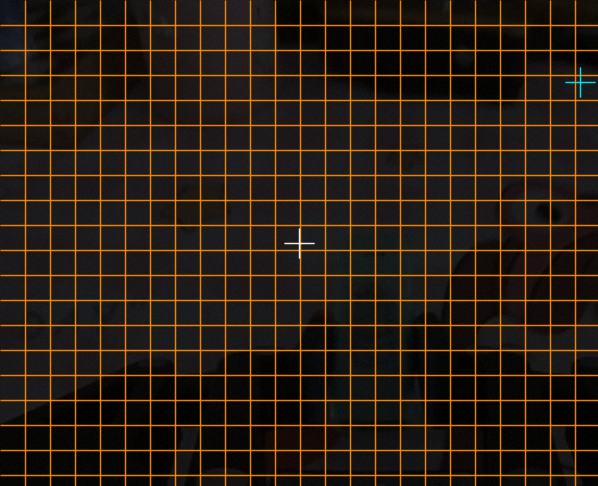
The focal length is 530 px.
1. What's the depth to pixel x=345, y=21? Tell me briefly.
About 295 millimeters from the camera.
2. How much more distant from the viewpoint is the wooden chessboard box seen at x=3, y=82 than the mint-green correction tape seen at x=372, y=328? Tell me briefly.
160 millimeters more distance.
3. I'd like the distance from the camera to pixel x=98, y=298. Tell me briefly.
The depth is 224 millimeters.
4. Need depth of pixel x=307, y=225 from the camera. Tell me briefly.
Close to 244 millimeters.
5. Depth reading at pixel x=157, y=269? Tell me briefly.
About 233 millimeters.
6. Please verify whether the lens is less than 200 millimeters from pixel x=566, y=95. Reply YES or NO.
NO
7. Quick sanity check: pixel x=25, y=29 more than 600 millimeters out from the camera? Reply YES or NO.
NO
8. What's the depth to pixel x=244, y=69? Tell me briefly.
Somewhere near 293 millimeters.
